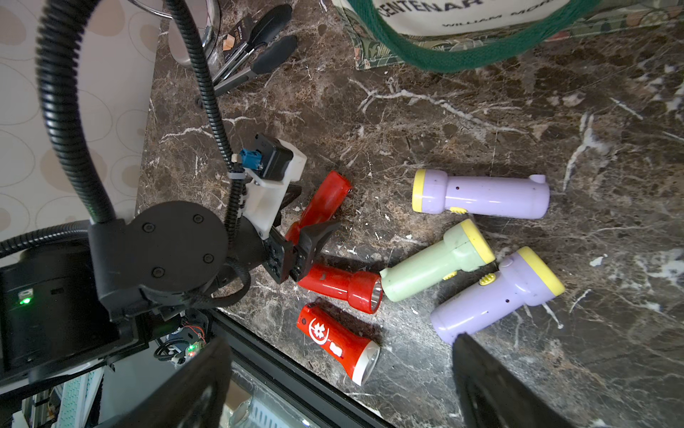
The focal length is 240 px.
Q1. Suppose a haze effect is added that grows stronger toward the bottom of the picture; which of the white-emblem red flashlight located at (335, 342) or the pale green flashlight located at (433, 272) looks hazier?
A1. the white-emblem red flashlight

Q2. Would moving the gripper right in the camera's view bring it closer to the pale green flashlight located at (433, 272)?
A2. yes

